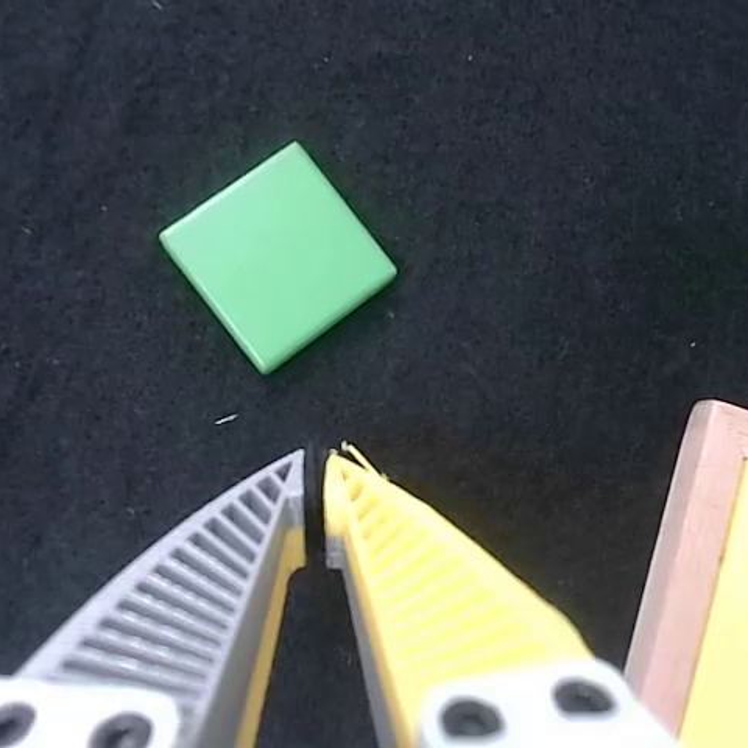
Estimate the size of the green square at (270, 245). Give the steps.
Physical span ≈ 3.5 cm
Edges: (226, 187), (332, 326)
Apparent span = √((332 − 226)² + (326 − 187)²) = 175 px
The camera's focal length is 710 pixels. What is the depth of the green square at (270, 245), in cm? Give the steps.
Distance from the camera = focal length × physical span ÷ apparent span = 710 × 3.5 ÷ 175 = 14.2 cm
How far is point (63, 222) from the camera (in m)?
0.147
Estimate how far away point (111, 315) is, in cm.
14.6
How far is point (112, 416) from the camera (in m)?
0.144
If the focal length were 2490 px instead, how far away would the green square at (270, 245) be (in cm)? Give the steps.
Distance from the camera = focal length × physical span ÷ apparent span = 2490 × 3.5 ÷ 175 = 49.8 cm
